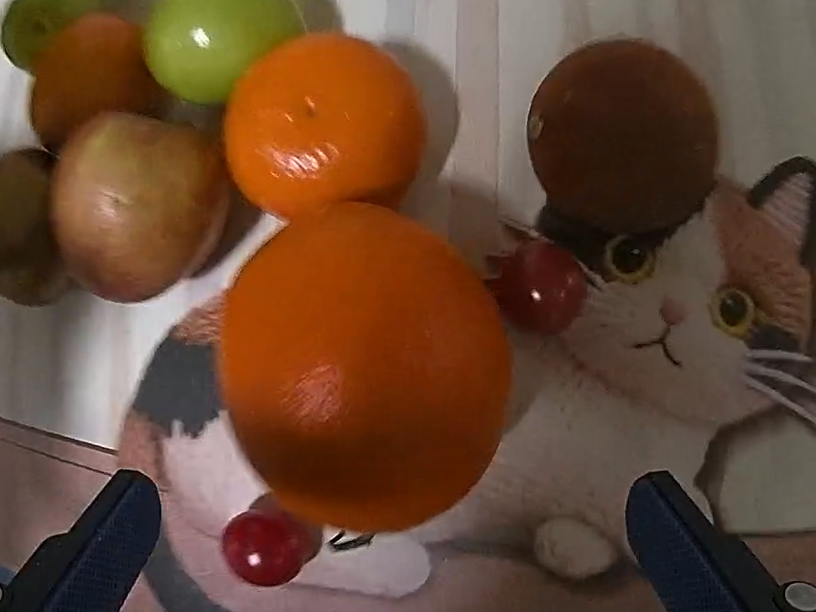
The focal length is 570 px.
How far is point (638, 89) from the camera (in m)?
0.118
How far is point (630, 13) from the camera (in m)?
0.164
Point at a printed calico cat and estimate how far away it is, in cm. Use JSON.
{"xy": [692, 334], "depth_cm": 15.3}
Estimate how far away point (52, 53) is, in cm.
18.0
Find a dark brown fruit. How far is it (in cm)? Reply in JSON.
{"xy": [621, 120], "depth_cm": 12.1}
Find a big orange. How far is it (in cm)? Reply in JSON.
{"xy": [362, 347], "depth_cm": 11.4}
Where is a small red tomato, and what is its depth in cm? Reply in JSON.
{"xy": [540, 289], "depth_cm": 15.0}
